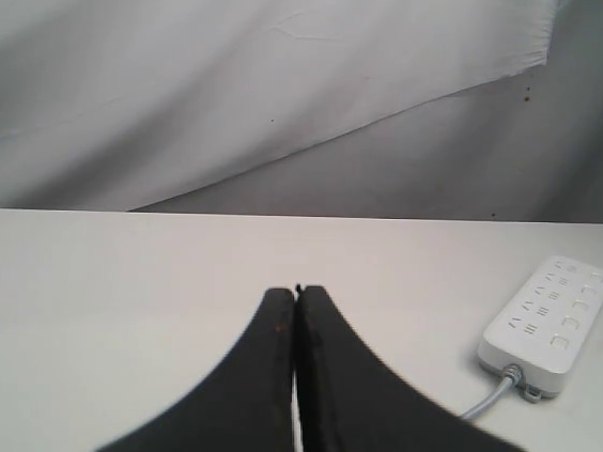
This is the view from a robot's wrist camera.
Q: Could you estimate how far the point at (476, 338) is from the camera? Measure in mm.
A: Maybe 544 millimetres.
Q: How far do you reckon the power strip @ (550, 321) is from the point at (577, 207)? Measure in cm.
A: It comes to 88.6 centimetres.
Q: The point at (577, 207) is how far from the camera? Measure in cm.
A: It's about 130.4 centimetres away.
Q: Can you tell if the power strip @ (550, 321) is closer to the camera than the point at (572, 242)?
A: Yes
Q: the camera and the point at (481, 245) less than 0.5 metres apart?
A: No
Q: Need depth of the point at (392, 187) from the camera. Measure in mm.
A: Maybe 1214 millimetres.
